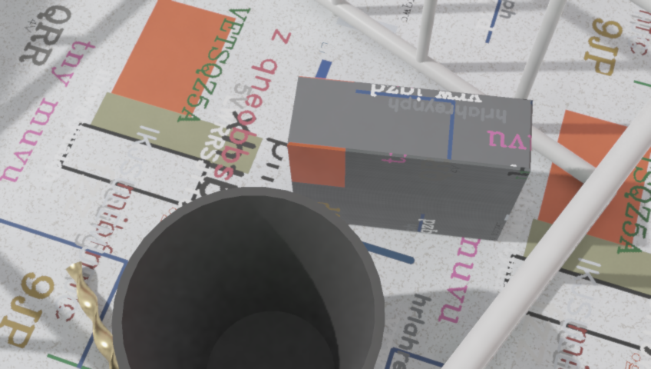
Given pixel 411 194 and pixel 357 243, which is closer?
pixel 357 243

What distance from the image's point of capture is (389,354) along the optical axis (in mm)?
337

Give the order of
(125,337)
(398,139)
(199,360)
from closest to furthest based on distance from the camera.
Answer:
1. (125,337)
2. (398,139)
3. (199,360)

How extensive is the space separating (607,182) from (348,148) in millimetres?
95

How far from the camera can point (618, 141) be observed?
0.24m

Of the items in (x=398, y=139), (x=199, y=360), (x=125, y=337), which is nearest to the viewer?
(x=125, y=337)

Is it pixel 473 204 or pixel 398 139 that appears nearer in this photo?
pixel 398 139

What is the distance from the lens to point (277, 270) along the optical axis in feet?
1.01

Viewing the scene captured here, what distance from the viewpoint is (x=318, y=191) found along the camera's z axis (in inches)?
13.07

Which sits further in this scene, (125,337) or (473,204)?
(473,204)

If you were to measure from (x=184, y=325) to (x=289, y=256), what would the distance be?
0.149 feet

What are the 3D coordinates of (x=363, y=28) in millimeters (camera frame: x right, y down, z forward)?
(18, -72, 392)

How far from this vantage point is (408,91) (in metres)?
0.30

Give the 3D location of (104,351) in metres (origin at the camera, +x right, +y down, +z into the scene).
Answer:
(-0.087, 0.066, 0.334)

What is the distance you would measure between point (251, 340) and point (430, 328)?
0.07 m

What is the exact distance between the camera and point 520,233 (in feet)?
1.17

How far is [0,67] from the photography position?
0.40 meters

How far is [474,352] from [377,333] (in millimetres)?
39

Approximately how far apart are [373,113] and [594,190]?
0.09 metres

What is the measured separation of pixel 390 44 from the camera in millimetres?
387

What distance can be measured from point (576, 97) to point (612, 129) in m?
0.02

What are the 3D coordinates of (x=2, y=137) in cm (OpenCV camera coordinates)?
(-14.5, -2.1, 37.9)

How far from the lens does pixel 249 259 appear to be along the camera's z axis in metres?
0.30
